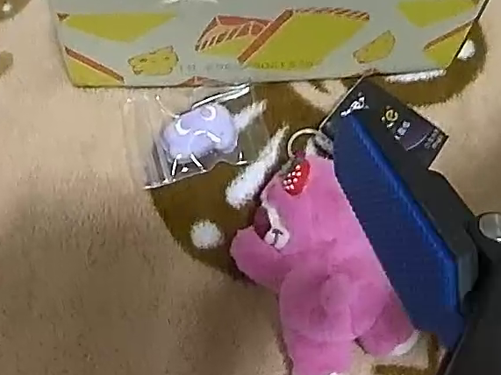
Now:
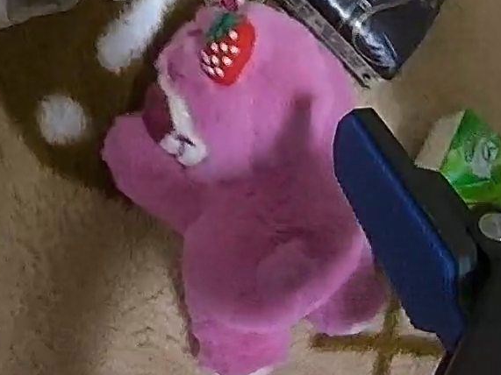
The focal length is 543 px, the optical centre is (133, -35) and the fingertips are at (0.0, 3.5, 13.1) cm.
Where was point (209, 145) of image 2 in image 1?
[290, 230]
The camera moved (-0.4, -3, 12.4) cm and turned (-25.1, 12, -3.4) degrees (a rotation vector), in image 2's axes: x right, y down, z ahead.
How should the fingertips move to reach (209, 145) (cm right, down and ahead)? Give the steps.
In image 1: (290, 230)
Lens distortion: too large to triangulate
Depth by eye ≈ 13.4 cm
Right of the camera ≈ 2.0 cm
Down from the camera ≈ 4.6 cm
From the fingertips = (right, down, depth) - fingertips = (2.0, 4.6, 13.4) - (0.0, 3.5, 13.1) = (2.0, 1.1, 0.3) cm
Between the fingers? maybe
